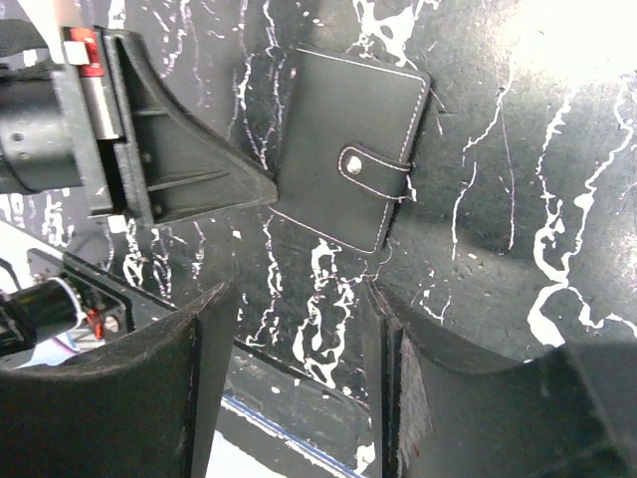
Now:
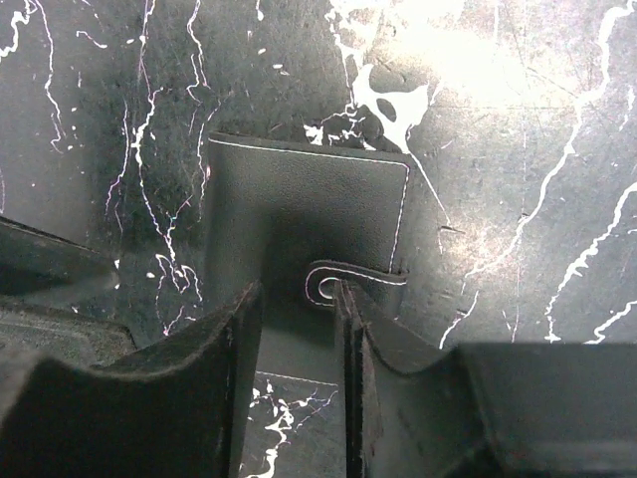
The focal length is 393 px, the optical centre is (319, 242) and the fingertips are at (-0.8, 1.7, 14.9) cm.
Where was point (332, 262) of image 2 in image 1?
[358, 146]
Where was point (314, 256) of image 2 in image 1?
[346, 140]
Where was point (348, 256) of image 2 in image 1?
[369, 143]
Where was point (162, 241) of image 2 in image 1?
[259, 160]
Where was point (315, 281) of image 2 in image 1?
[346, 158]
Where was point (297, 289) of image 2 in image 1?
[334, 163]
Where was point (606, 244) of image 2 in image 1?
[577, 100]
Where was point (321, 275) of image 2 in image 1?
[351, 154]
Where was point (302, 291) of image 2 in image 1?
[337, 164]
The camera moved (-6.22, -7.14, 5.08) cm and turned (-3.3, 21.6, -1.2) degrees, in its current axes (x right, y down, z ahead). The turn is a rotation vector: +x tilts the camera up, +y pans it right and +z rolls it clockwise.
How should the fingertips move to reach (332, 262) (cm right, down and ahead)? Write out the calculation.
Same point in image 1: (358, 146)
Lens distortion: small
With the camera's turn undone = (358, 146) rotated by (3.3, -21.6, 1.2) degrees = (209, 117)
Parallax in y = 117 − 262 = -145 px
Pixels from centre = 117 − 242 = -125 px
Depth = (focal length × move down − pixels from centre × move ahead) ÷ parallax = (393 × (-7.14) − (-125) × 5.08) ÷ (-145) = (-2806.02 − (-635)) ÷ (-145) = -2171.02 ÷ (-145) = 15.0 cm
Right of the camera = (x − centre x) × depth ÷ focal length = (332 − 319) × 15.0 ÷ 393 = 0.5 cm
Down from the camera = (y − centre y) × depth ÷ focal length = (262 − 242) × 15.0 ÷ 393 = 0.8 cm
From the fingertips = (right, down, depth) − fingertips = (0.5, 0.8, 15.0) − (-0.8, 1.7, 14.9) = (1.3, -0.9, 0.1) cm
Would the fingertips close on that exact spot? maybe
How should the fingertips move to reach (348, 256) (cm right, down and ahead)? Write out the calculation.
Same point in image 1: (369, 143)
Lens distortion: small
With the camera's turn undone = (369, 143) rotated by (3.3, -21.6, 1.2) degrees = (220, 115)
Parallax in y = 115 − 256 = -141 px
Pixels from centre = 115 − 242 = -127 px
Depth = (focal length × move down − pixels from centre × move ahead) ÷ parallax = (393 × (-7.14) − (-127) × 5.08) ÷ (-141) = (-2806.02 − (-645.16)) ÷ (-141) = -2160.86 ÷ (-141) = 15.3 cm
Right of the camera = (x − centre x) × depth ÷ focal length = (348 − 319) × 15.3 ÷ 393 = 1.1 cm
Down from the camera = (y − centre y) × depth ÷ focal length = (256 − 242) × 15.3 ÷ 393 = 0.5 cm
From the fingertips = (right, down, depth) − fingertips = (1.1, 0.5, 15.3) − (-0.8, 1.7, 14.9) = (1.9, -1.2, 0.4) cm
Would the fingertips close on that exact spot? maybe
